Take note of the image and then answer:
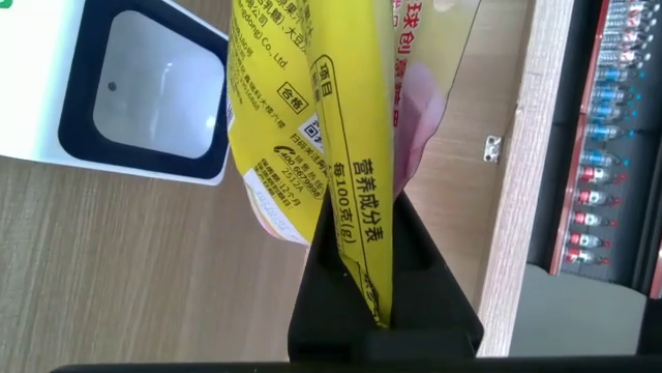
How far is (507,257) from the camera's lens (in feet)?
0.67

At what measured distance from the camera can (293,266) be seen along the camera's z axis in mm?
400

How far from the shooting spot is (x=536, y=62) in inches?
8.23

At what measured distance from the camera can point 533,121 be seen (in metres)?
0.21

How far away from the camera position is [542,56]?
20.8 cm

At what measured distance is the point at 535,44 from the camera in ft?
0.69

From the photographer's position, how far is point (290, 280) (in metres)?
0.40

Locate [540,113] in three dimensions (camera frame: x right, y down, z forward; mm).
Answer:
(128, -44, 205)

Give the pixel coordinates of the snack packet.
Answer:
[331,135]

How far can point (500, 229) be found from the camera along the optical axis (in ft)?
0.68

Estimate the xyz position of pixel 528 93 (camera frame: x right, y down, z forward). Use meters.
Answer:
(0.123, -0.057, 0.209)
